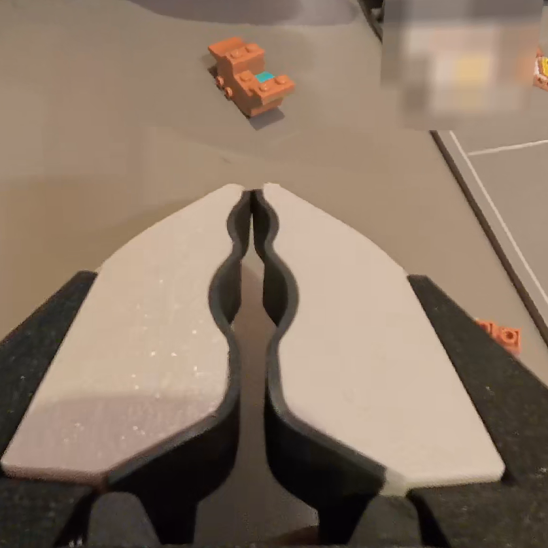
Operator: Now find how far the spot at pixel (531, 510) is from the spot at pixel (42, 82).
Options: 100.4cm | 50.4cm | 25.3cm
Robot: 25.3cm
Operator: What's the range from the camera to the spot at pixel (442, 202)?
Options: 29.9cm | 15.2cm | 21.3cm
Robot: 21.3cm
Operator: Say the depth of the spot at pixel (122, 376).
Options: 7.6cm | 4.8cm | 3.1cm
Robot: 7.6cm
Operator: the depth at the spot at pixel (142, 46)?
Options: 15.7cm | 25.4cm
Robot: 25.4cm
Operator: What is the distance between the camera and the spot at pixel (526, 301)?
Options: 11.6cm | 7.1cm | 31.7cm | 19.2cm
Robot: 19.2cm
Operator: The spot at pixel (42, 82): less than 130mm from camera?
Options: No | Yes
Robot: No
